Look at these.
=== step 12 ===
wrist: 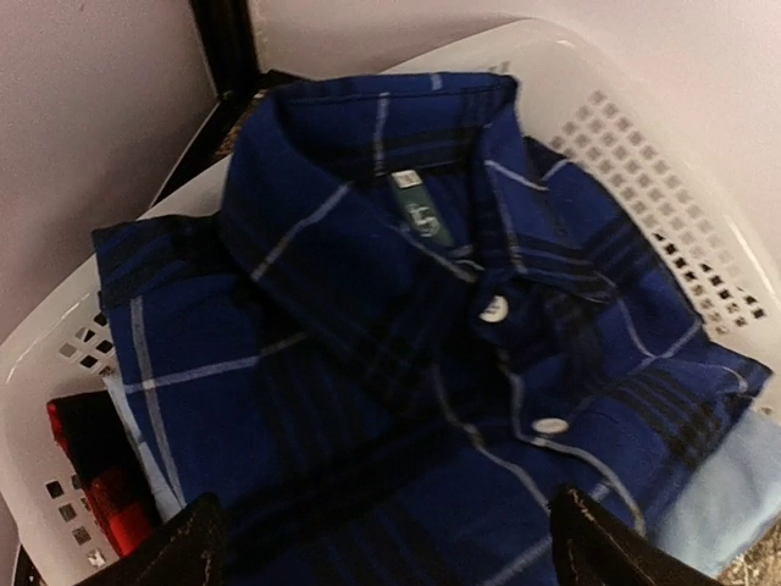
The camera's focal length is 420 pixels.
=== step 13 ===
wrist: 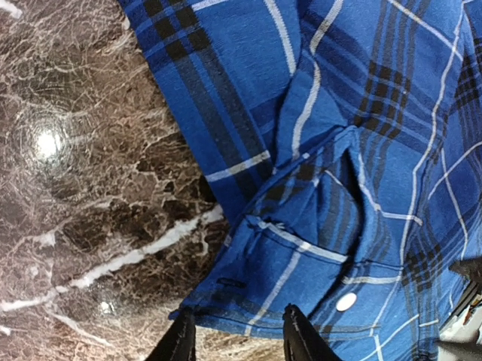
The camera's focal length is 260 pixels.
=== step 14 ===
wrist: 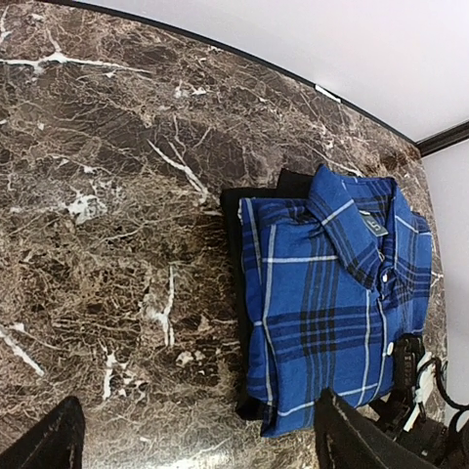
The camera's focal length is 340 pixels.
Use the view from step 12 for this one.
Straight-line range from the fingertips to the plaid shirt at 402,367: 6.3 centimeters.
